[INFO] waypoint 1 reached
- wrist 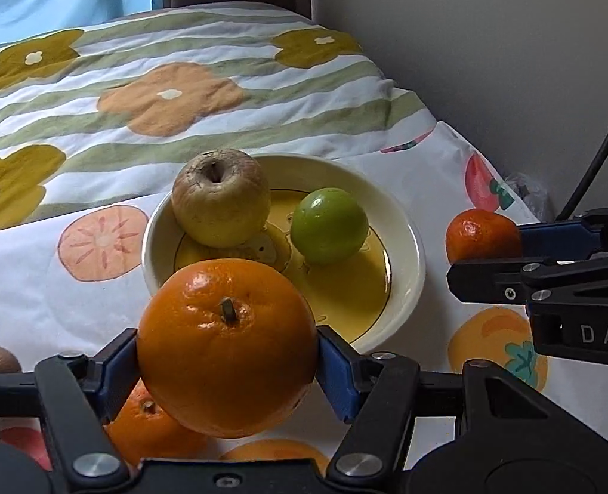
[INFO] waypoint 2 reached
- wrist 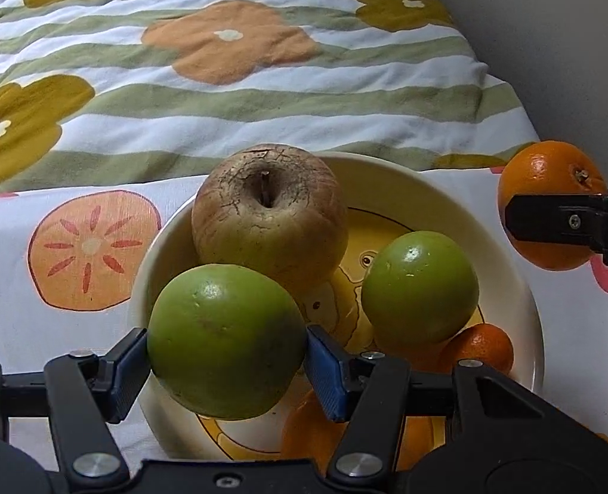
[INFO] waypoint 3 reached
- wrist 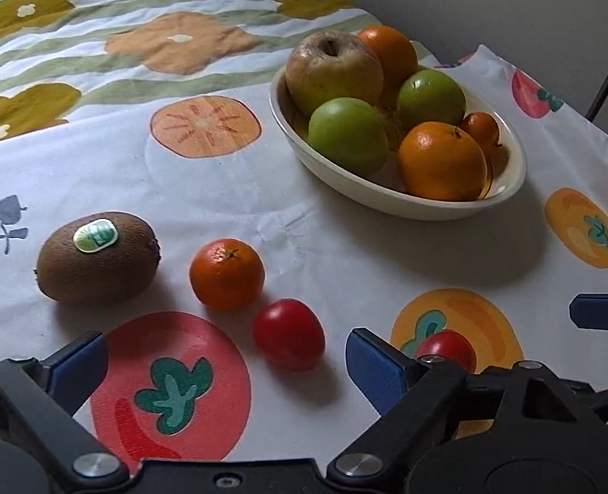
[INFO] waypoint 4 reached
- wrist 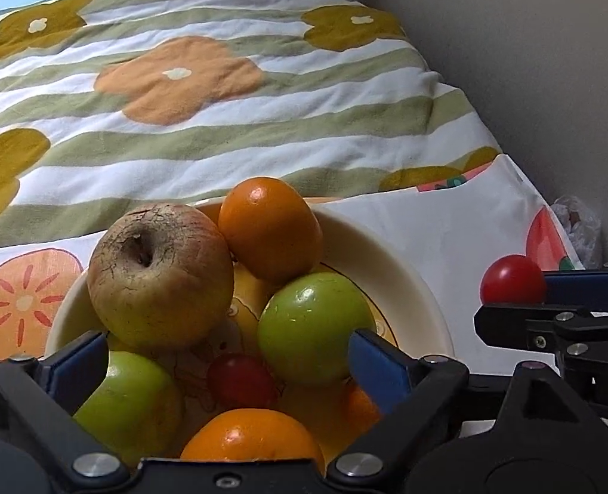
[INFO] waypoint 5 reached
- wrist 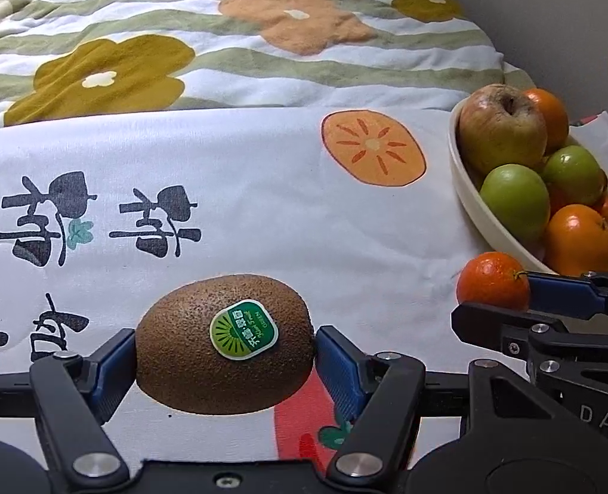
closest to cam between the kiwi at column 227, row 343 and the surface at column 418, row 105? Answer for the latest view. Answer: the kiwi at column 227, row 343
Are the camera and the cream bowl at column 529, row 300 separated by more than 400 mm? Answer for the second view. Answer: no
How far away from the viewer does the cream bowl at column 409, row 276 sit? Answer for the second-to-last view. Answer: around 237 mm
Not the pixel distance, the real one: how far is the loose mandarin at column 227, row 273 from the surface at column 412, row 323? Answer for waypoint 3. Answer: around 105 mm
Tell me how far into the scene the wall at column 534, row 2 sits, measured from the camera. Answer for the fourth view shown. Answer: around 656 mm
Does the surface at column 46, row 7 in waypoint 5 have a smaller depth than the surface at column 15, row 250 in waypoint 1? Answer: no
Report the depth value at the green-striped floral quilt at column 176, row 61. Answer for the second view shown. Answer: around 630 mm
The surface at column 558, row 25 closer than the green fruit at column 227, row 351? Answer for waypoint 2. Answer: no
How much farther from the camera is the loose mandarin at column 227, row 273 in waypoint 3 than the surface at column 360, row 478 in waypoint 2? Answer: 146 mm
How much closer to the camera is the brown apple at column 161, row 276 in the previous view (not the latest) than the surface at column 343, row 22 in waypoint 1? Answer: 1082 mm
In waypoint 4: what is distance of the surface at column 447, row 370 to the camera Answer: around 101 mm
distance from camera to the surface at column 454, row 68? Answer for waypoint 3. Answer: around 466 mm
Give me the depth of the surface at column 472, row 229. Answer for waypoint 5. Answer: around 304 mm
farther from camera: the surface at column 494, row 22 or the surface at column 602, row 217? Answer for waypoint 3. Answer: the surface at column 494, row 22
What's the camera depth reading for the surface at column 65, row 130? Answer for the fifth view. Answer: around 272 mm
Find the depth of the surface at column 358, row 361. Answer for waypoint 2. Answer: around 110 mm
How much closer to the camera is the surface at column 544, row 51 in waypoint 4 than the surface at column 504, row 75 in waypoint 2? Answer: 225 mm
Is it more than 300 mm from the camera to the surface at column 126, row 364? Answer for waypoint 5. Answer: no
